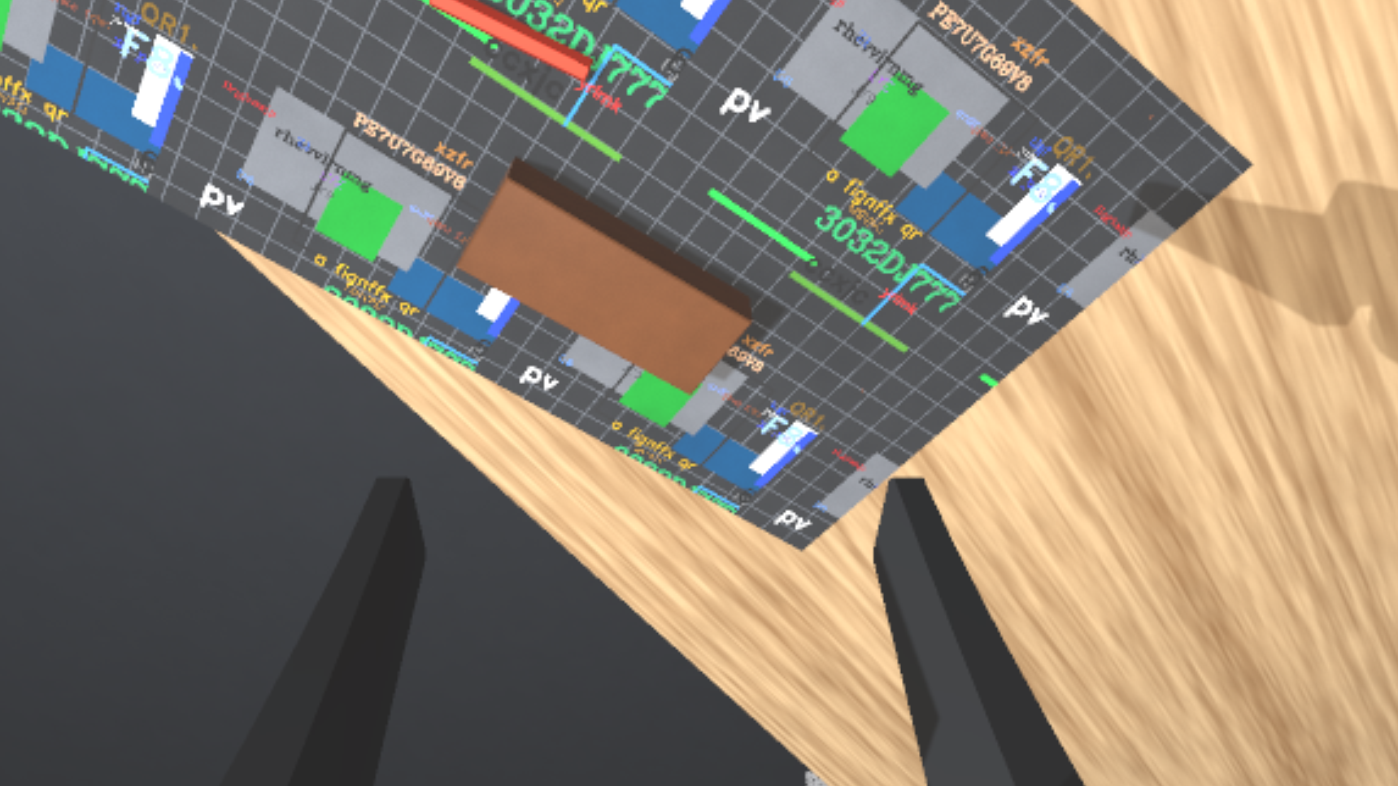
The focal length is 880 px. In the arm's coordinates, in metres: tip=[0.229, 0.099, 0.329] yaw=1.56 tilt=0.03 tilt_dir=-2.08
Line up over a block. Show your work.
Block: at (603, 279)
Spot straight below the gripper: (666, 22)
Offset right in the picture ≈ -0.026 m
Offset up in the picture ≈ -0.098 m
Picture right, in the arm's axes = (cos(yaw), sin(yaw)) = (cos(1.56), sin(1.56)) = (0.011, 1.000)
Picture up, in the arm's axes = (-sin(yaw), cos(yaw)) = (-1.000, 0.011)
Move = offset right * picture right + offset up * picture up = -0.026 * (0.011, 1.000) + (-0.098) * (-1.000, 0.011) = (0.098, -0.027) m
Target = tip + move = (0.229, 0.099) + (0.098, -0.027) = (0.327, 0.072) m
Length of the move = sqrt(0.098^2 + (-0.027)^2) = 0.102 m
Already lined up (within 0.02 m)? 0.102 >= 0.02, so no
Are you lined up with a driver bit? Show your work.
Driver bit: at (511, 32)
Spot straight below the gripper: (666, 22)
Offset right in the picture ≈ -0.059 m
Offset up in the picture ≈ -0.002 m
Picture right, in the arm's axes = (cos(yaw), sin(yaw)) = (cos(1.56), sin(1.56)) = (0.011, 1.000)
Picture up, in the arm's axes = (-sin(yaw), cos(yaw)) = (-1.000, 0.011)
Move = offset right * picture right + offset up * picture up = -0.059 * (0.011, 1.000) + (-0.002) * (-1.000, 0.011) = (0.001, -0.059) m
Target = tip + move = (0.229, 0.099) + (0.001, -0.059) = (0.230, 0.040) m
Length of the move = sqrt(0.001^2 + (-0.059)^2) = 0.059 m
Lined up (within 0.02 m)? 0.059 >= 0.02, so no
